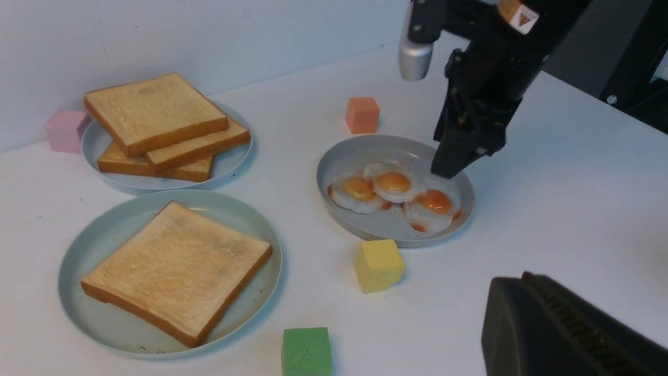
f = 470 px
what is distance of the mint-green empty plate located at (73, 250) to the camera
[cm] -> 41.2 cm
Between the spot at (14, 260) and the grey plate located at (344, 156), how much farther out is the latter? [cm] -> 17.3 cm
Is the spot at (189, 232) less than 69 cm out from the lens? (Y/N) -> Y
